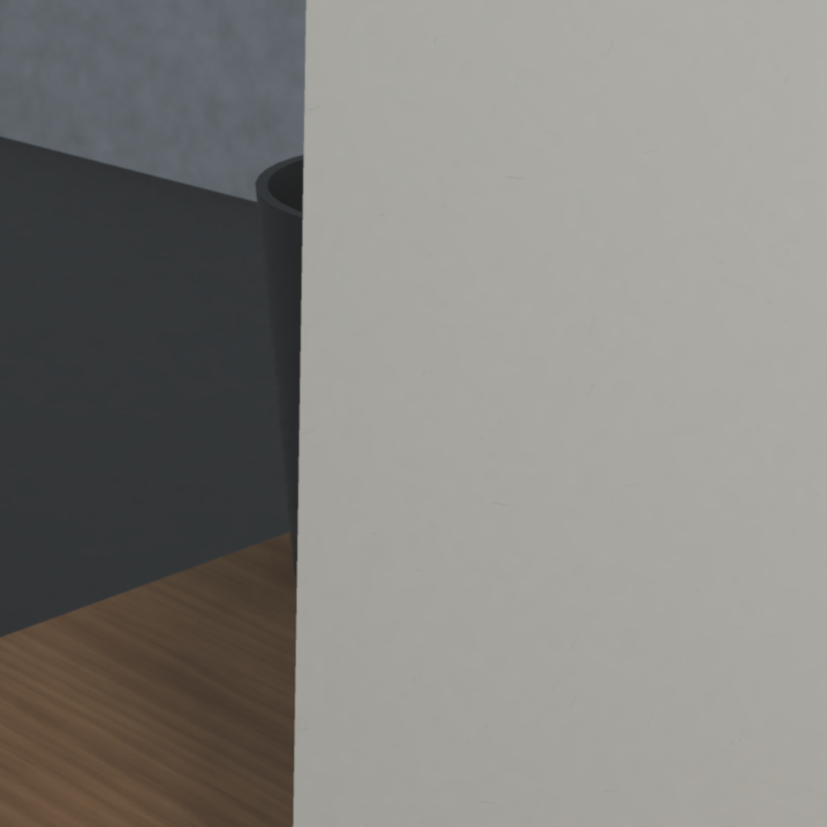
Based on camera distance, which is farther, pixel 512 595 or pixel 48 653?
pixel 48 653

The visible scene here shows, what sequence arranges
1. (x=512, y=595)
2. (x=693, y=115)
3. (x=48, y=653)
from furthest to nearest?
(x=48, y=653), (x=512, y=595), (x=693, y=115)

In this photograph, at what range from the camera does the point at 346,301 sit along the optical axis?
460 mm

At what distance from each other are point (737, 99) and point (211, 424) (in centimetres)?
296.8

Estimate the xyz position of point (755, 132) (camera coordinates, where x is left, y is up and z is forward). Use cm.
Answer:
(-5.2, 4.3, 42.6)

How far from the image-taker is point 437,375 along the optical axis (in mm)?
459

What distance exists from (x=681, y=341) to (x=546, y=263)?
0.082 ft

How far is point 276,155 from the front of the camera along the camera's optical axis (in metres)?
4.175

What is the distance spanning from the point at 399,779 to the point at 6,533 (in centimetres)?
261.4

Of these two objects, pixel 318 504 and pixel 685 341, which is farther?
pixel 318 504

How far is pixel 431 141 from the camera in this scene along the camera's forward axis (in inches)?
17.53

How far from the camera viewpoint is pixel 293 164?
72.1 centimetres

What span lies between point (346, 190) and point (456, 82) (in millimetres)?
27

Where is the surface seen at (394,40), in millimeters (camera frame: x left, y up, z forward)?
(3, 59, 442)

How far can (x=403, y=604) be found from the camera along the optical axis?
1.561ft

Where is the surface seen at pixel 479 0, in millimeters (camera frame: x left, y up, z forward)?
(-10, 64, 434)

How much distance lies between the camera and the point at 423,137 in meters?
0.445

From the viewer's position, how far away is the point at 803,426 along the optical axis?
1.442 feet

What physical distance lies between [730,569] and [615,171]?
68 millimetres

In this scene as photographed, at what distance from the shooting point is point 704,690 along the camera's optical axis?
0.462m

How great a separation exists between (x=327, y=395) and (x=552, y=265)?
4.7cm

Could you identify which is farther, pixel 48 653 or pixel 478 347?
pixel 48 653

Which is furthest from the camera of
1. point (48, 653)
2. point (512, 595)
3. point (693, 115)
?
point (48, 653)
